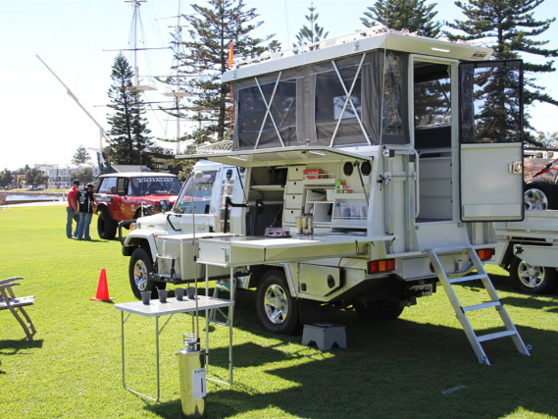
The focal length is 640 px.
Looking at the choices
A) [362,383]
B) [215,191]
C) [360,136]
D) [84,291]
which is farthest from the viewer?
[84,291]

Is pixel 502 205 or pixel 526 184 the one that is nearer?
pixel 502 205

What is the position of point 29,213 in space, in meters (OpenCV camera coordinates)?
(-14.93, 0.24, 38.54)

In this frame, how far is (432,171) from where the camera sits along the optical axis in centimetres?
789

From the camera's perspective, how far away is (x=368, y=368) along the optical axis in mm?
6357

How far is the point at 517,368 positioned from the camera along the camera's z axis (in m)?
6.28

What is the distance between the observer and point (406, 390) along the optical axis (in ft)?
18.6

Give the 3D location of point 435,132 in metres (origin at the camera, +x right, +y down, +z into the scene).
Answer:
(2.00, -0.98, 8.17)

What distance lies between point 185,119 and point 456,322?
96.9 ft

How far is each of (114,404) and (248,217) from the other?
3468 millimetres

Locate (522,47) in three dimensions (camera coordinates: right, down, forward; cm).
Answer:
(1066, -709, 2804)

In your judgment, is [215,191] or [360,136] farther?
[215,191]

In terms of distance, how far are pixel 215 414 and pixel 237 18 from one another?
33.0 meters

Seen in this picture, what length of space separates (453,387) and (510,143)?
9.74ft

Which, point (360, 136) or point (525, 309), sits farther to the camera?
point (525, 309)

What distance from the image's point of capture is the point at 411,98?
282 inches

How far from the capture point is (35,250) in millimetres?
16590

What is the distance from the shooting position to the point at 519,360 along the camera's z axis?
258 inches

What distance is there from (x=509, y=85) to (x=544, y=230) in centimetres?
351

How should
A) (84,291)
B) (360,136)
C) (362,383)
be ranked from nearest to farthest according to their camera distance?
(362,383)
(360,136)
(84,291)

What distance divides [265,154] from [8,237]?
52.9ft

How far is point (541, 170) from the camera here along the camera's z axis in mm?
11328

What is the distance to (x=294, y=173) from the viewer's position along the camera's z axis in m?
7.73
